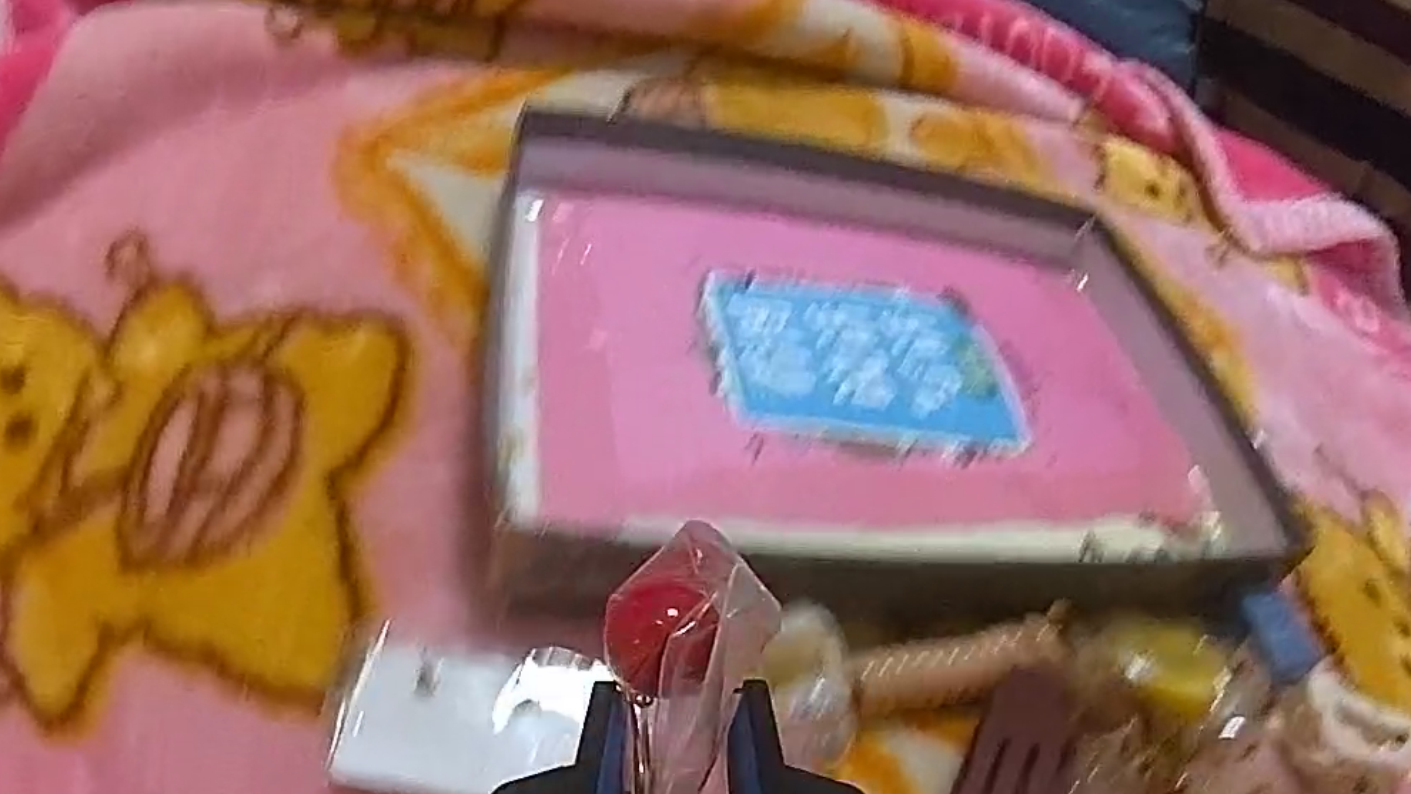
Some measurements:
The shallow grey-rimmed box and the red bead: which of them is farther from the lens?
The shallow grey-rimmed box
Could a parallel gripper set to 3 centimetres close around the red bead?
Yes
